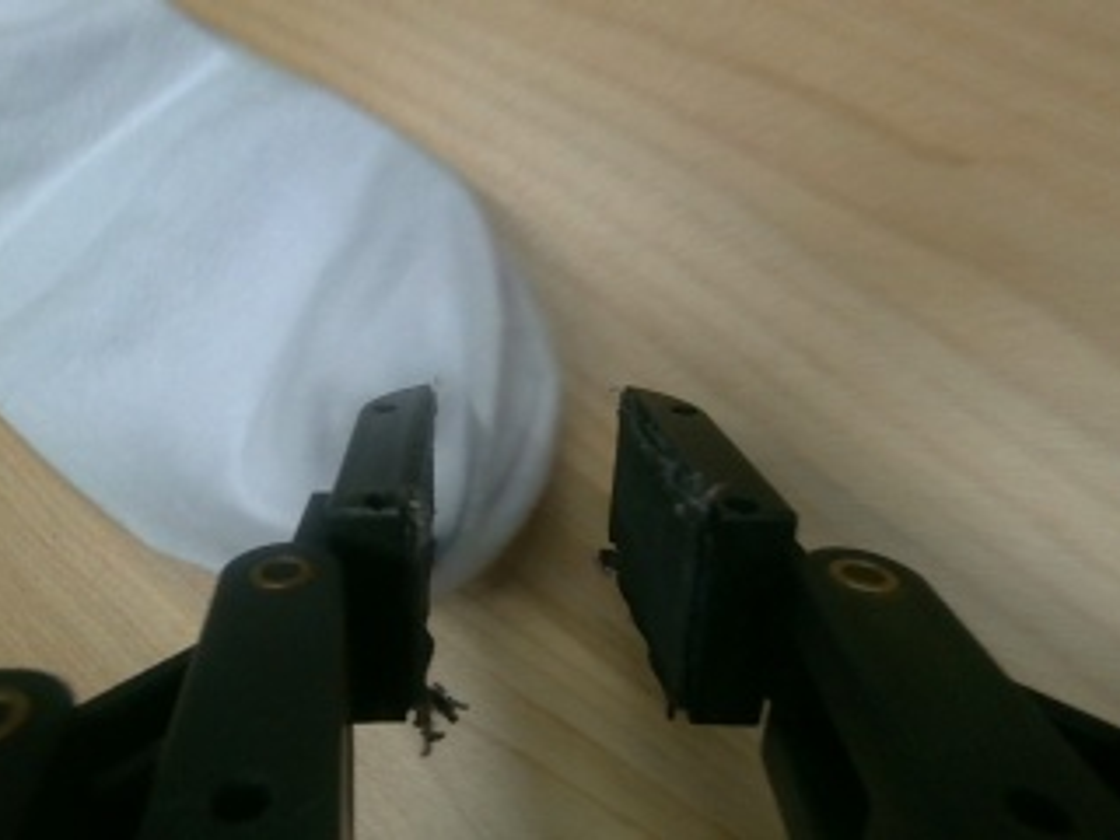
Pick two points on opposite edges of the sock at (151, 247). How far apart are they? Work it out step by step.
True size ≈ 8.7 cm
Edge pixels: (17, 427), (282, 74)
Size in the image = √((282 - 17)² + (427 - 74)²) = 441 px
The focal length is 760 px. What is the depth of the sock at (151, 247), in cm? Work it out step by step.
Distance from the camera = focal length · true size / size in the image = 760 · 8.7 / 441 = 15.0 cm
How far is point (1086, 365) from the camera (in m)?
0.119
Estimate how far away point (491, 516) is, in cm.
10.6
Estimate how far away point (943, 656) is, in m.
0.060
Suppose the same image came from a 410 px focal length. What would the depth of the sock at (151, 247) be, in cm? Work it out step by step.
Distance from the camera = focal length · true size / size in the image = 410 · 8.7 / 441 = 8.1 cm
